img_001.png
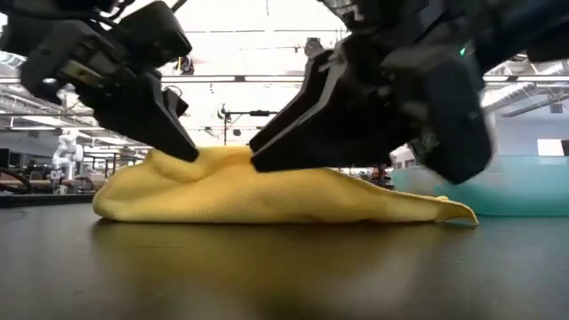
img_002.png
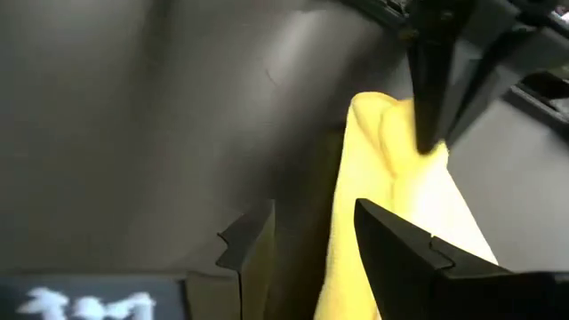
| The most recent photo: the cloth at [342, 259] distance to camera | 14.8 centimetres |
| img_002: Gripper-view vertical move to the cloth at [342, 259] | down |
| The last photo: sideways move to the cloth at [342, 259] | right: 1.8 centimetres |
